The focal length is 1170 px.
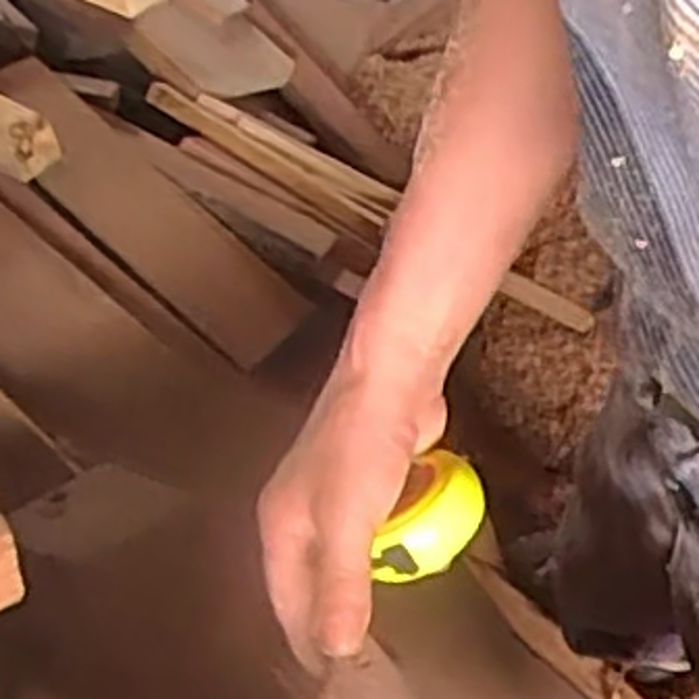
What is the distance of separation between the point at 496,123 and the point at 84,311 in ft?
2.307

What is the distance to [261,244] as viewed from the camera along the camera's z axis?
1.434 m

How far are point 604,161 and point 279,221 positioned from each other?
1.129 metres

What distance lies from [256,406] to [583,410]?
596mm

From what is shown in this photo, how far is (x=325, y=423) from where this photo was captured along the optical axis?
21.29 inches

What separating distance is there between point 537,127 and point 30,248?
74.1cm

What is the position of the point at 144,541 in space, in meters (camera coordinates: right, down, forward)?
(-0.165, 0.155, 0.929)

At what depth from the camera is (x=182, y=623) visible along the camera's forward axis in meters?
0.909

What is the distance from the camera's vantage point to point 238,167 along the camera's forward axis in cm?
155.1

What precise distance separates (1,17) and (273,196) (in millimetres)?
419

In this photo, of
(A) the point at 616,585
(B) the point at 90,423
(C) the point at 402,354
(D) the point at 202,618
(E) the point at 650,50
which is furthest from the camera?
(A) the point at 616,585

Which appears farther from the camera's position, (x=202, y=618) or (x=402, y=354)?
(x=202, y=618)

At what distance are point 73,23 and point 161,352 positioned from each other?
0.749 m

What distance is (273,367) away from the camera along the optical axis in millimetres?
1278

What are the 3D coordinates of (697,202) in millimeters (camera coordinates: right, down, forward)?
(99, -42, 340)

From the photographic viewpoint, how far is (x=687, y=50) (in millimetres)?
310

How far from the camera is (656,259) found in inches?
14.37

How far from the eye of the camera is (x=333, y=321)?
140.8cm

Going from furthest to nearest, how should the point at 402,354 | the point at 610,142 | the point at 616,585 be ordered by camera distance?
the point at 616,585, the point at 402,354, the point at 610,142

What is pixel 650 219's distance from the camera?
1.206 ft

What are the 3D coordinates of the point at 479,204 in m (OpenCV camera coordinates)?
(0.057, -0.064, 0.525)

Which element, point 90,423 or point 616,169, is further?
point 90,423

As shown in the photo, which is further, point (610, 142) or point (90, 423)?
point (90, 423)
